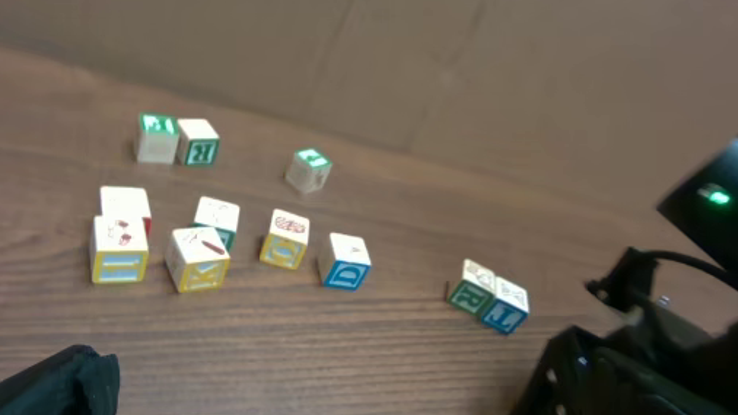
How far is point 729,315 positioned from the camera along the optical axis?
2.130 ft

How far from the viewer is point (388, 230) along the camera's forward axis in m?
0.469

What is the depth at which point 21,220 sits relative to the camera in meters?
0.292

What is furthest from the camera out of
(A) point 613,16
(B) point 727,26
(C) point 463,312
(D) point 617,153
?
(D) point 617,153

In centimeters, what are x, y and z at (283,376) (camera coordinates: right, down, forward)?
(-5.3, 10.4, 28.9)

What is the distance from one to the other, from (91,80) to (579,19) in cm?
55.7

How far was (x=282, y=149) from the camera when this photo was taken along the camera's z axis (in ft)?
1.673

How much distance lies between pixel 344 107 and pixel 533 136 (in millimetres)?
275

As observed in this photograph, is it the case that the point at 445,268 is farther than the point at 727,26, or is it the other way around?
the point at 727,26

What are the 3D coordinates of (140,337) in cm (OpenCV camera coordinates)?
(-13.4, 7.6, 26.6)

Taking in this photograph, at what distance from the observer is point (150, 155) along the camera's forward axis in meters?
0.392

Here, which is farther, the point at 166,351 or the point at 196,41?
the point at 196,41

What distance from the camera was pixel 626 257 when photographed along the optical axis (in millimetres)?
322

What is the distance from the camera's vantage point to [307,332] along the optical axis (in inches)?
12.77

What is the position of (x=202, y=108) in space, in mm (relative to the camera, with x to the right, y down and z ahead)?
(-185, -110, 510)

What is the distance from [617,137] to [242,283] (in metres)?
0.607

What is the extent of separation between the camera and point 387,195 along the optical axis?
20.69 inches

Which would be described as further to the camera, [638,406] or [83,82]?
[83,82]

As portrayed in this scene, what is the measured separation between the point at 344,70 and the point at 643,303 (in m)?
0.387

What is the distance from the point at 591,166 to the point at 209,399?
26.05 inches

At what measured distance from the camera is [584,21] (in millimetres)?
586

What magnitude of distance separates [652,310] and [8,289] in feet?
1.244

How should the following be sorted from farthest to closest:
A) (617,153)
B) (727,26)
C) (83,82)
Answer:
1. (617,153)
2. (727,26)
3. (83,82)
